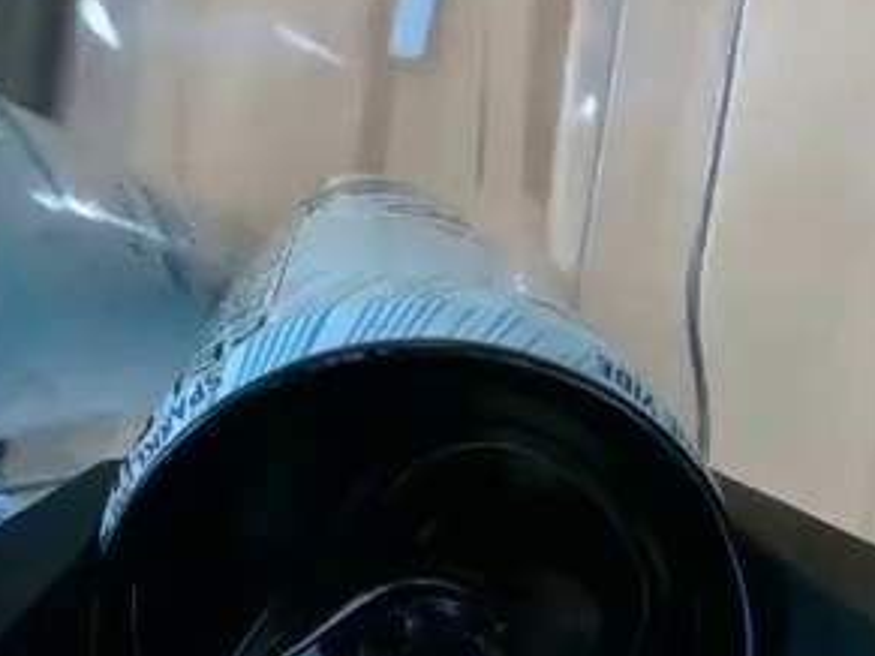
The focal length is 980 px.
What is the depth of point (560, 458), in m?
0.076
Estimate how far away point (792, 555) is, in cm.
8.1
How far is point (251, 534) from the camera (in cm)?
7.8
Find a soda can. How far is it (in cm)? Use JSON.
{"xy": [410, 558], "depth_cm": 7.7}
